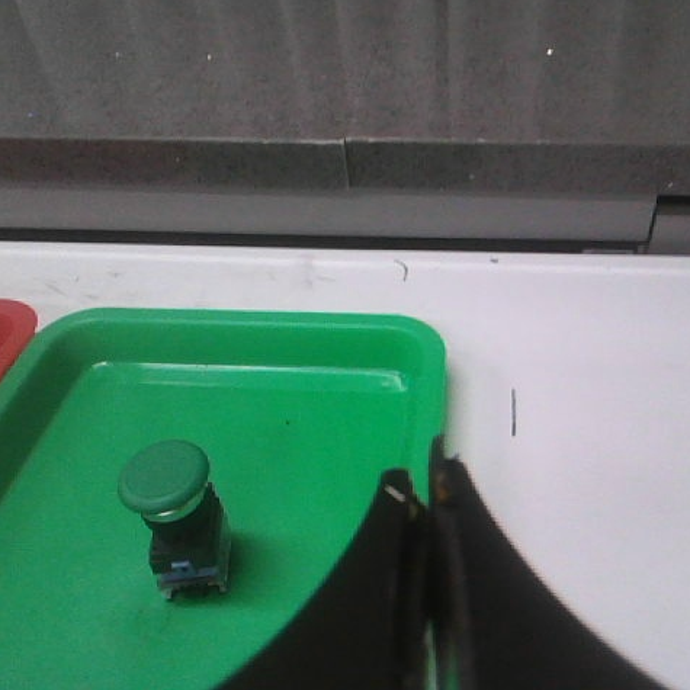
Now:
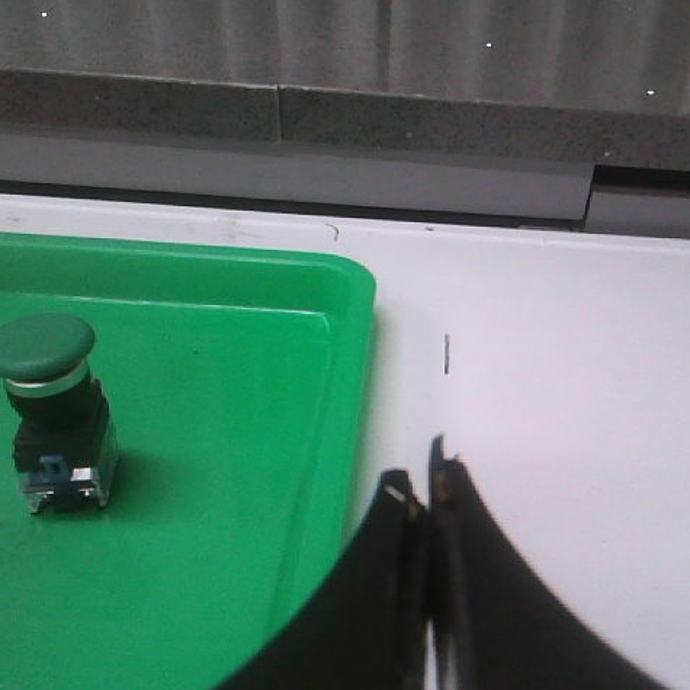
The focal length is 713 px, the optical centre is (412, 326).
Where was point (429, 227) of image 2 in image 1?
[493, 258]
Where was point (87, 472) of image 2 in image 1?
[210, 570]
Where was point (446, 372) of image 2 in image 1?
[514, 434]
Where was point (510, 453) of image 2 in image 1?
[576, 523]
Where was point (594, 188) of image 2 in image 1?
[658, 211]
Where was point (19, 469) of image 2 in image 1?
[155, 571]
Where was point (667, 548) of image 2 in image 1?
out of view
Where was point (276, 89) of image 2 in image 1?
[343, 143]
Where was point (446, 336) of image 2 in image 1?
[513, 391]
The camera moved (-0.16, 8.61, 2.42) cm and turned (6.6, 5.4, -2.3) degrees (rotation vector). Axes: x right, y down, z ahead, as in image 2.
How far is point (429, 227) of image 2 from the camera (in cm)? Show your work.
Match in image 1: (493, 258)
Lens distortion: small
Corrected for the turn = (493, 258) rotated by (-6.6, -5.4, 2.3) degrees = (426, 342)
Disparity in y = 342 - 227 = 115 px
Pixels from centre = 342 - 326 = 16 px
Depth = (focal length × move down - pixels from centre × move ahead) / disparity = (713 × 8.61 - 16 × 2.42) / 115 = (6138.93 - 38.72) / 115 = 6100.21 / 115 = 53.0 cm
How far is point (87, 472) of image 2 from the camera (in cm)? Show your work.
Match in image 1: (210, 570)
Lens distortion: small
Corrected for the turn = (210, 570) rotated by (-6.6, -5.4, 2.3) degrees = (111, 666)
Disparity in y = 666 - 472 = 194 px
Pixels from centre = 666 - 326 = 340 px
Depth = (focal length × move down - pixels from centre × move ahead) / disparity = (713 × 8.61 - 340 × 2.42) / 194 = (6138.93 - 822.8) / 194 = 5316.13 / 194 = 27.4 cm
